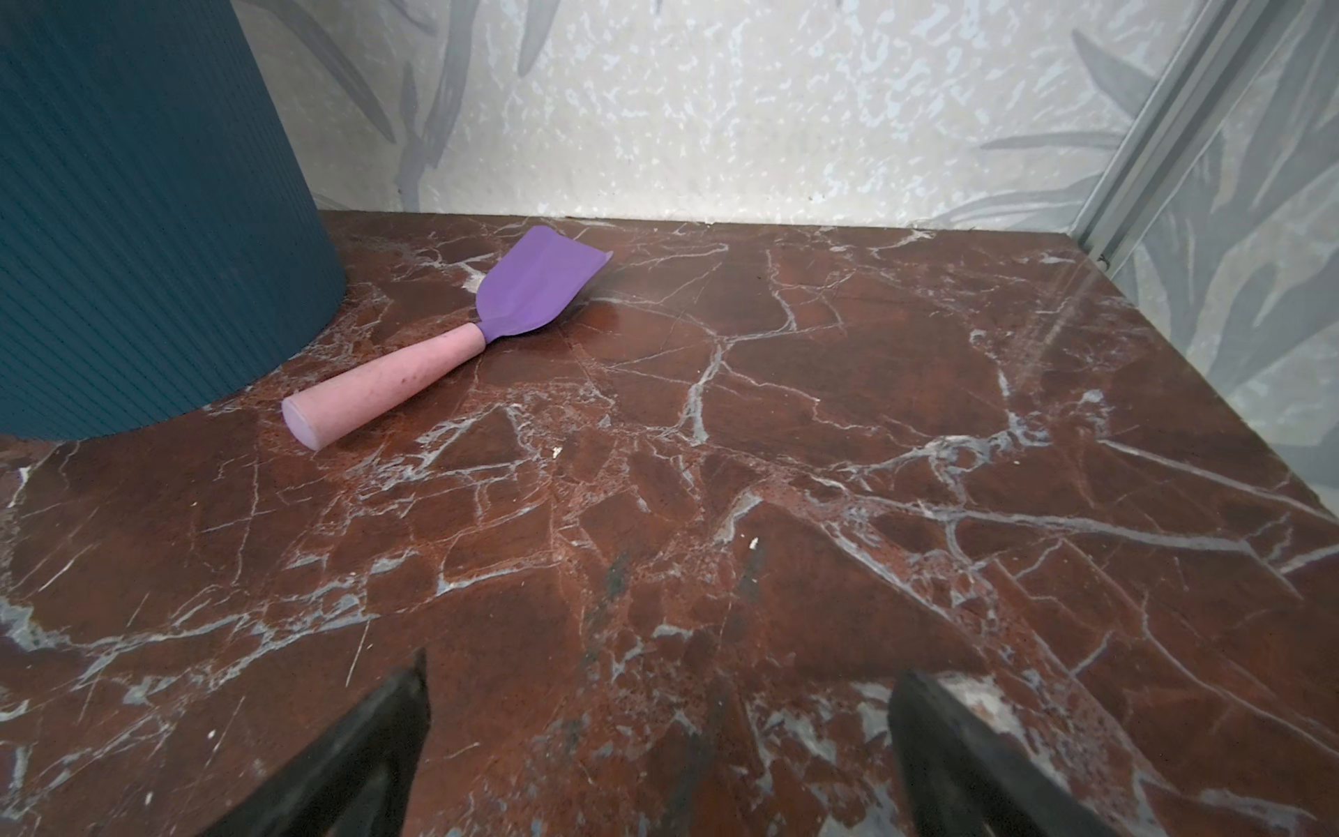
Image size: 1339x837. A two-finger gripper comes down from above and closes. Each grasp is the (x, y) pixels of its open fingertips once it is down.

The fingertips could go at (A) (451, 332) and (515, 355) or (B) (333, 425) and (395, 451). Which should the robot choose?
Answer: A

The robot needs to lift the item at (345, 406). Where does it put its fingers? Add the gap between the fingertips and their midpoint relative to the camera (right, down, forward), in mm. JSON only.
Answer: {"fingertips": [[451, 325], [507, 366]], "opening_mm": 58, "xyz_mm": [-103, -43, 281]}

